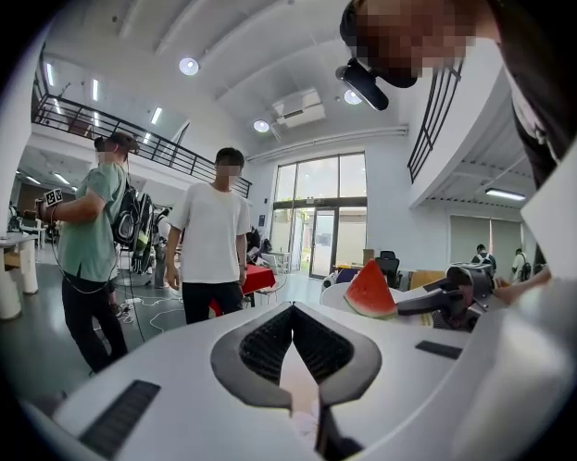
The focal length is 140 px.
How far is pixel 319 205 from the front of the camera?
4.696 metres

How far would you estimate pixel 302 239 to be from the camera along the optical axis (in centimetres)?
511.9

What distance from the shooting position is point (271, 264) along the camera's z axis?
15.179 feet

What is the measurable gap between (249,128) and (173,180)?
384.4cm

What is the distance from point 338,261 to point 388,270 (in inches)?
72.65

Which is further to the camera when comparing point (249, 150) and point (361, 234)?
point (249, 150)

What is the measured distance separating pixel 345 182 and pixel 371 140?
5.701 ft

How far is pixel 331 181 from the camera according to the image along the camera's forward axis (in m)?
4.660

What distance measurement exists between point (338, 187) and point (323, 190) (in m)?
0.530

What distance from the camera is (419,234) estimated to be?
2.967 metres

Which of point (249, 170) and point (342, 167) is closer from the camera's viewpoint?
point (342, 167)

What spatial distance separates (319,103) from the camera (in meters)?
3.258

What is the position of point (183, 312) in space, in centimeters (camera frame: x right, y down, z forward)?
(-145.9, 113.2, 152.4)

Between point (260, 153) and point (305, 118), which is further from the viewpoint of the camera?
point (260, 153)

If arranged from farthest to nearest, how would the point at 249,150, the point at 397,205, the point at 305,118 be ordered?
the point at 249,150
the point at 305,118
the point at 397,205

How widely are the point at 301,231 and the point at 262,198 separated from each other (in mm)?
2075

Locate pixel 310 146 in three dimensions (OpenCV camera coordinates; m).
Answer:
(0.827, -3.169, 4.823)

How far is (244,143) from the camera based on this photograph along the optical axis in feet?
17.865

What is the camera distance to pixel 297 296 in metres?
2.860

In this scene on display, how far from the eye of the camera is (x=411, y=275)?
8.593 ft

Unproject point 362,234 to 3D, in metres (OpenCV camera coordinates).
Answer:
(2.267, 0.123, 4.002)

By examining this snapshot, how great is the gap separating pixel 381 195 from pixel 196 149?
19.859 ft

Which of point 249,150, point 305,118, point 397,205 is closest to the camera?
point 397,205
